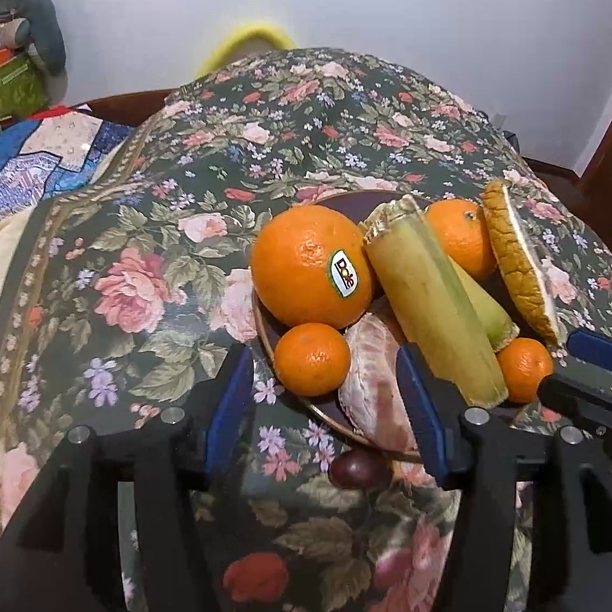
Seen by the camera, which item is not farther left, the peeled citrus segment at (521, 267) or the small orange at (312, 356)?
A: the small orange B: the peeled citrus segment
B

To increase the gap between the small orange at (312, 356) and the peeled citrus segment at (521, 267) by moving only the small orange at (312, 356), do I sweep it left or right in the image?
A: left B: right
A

